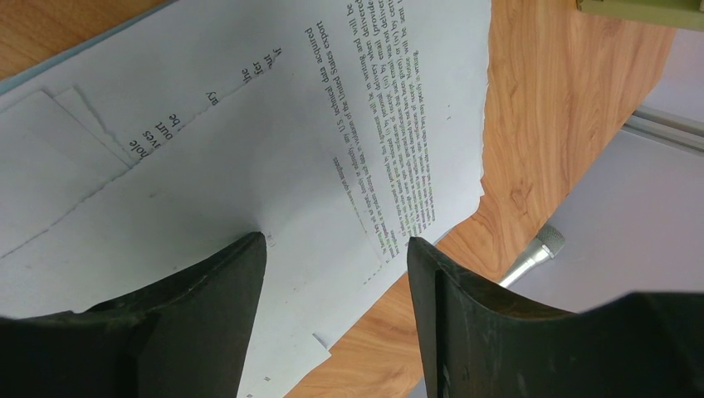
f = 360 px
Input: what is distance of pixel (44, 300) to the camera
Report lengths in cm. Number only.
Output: 11
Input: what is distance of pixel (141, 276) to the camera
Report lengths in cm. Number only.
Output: 12
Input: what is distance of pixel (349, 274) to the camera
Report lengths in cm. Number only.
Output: 21
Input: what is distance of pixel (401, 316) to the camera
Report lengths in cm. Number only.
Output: 31
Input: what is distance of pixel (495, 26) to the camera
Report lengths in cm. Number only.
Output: 19
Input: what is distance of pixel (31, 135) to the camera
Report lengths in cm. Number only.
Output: 8
